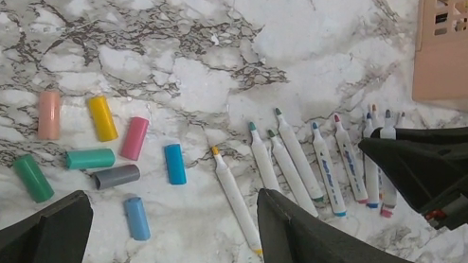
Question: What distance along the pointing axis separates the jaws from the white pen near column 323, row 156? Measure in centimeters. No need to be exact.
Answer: 16 centimeters in the pointing direction.

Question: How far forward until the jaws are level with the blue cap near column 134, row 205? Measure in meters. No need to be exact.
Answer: About 0.06 meters.

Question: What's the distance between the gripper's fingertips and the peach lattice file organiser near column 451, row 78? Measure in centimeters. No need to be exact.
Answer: Estimated at 45 centimeters.

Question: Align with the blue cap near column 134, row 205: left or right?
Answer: Left, judging by the image.

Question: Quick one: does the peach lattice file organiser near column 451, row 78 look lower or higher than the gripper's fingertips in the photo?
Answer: The peach lattice file organiser near column 451, row 78 is higher in the photo.

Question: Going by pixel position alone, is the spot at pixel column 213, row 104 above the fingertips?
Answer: Yes.

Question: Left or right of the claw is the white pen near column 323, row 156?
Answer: Right, that's it.

